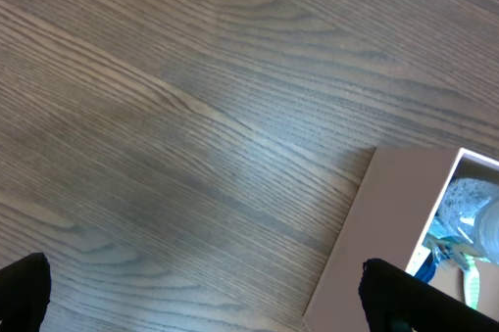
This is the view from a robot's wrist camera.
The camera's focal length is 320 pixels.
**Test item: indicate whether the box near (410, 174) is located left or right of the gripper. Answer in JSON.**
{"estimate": "right"}

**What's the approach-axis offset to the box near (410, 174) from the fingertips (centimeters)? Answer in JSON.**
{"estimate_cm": 14.1}

